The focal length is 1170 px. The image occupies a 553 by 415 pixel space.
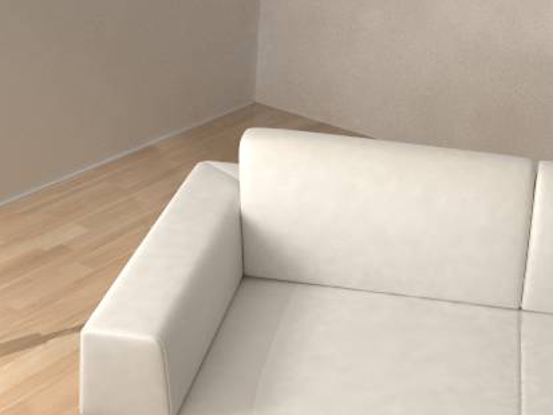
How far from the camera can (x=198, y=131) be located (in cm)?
489

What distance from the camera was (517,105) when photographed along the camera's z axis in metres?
4.47

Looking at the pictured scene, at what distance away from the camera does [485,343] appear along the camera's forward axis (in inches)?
107

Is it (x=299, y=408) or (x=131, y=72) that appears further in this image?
(x=131, y=72)

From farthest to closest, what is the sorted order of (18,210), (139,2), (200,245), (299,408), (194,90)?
(194,90) → (139,2) → (18,210) → (200,245) → (299,408)

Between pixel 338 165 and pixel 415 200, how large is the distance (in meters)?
0.21

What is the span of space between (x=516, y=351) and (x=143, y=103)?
2328 mm

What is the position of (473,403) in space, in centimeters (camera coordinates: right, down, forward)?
(42, 41, 252)

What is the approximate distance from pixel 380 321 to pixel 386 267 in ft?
0.52

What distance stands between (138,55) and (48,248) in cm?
94

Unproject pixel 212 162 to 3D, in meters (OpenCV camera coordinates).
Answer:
(-0.17, -0.12, 3.16)

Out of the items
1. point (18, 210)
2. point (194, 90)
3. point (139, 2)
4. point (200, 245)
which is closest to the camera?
point (200, 245)

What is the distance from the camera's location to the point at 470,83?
15.0ft

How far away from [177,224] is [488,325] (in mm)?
769

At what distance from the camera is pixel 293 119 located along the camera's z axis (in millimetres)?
5076

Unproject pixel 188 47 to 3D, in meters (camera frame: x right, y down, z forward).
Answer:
(-0.36, -0.64, 4.75)

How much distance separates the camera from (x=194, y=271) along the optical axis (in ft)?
8.61

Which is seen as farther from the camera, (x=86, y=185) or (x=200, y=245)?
(x=86, y=185)

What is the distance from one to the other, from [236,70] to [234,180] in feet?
6.80

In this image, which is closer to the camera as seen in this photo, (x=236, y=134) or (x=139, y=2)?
(x=139, y=2)

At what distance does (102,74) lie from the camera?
173 inches

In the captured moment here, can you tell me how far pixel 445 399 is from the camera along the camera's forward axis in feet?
8.28

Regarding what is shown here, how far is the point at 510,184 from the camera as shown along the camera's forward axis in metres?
2.82
